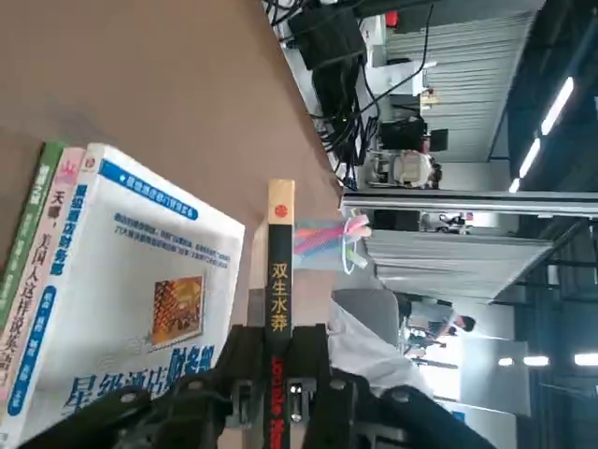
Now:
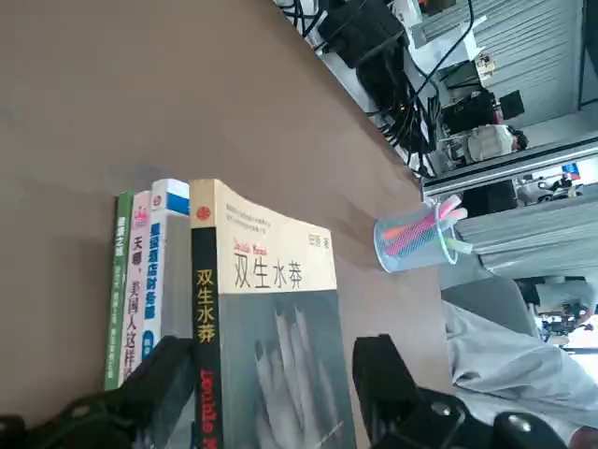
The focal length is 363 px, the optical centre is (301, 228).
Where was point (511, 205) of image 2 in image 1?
[414, 227]
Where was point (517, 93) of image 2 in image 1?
[445, 130]
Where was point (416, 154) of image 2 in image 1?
[344, 164]
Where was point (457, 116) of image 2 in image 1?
[392, 134]
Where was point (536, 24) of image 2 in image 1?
[477, 77]
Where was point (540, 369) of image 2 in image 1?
[393, 375]
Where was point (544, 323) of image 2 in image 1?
[411, 335]
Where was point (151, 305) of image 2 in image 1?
[60, 262]
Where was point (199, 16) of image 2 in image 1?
out of view
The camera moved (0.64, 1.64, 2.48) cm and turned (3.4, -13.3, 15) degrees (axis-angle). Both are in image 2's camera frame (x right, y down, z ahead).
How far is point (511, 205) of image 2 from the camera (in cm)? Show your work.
Match in image 1: (414, 227)
Lens distortion: small
With the camera's turn undone = (414, 227) rotated by (-3.4, 13.3, -15) degrees = (513, 205)
Parallax in x = 513 − 511 = 2 px, too small to triangulate
Depth by eye ≈ 481.6 cm
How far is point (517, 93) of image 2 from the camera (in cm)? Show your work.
Match in image 1: (445, 130)
Lens distortion: small
With the camera's turn undone = (445, 130) rotated by (-3.4, 13.3, -15) degrees = (517, 93)
Parallax in x = 517 − 517 = 0 px, too small to triangulate
Depth by eye ≈ 555.0 cm
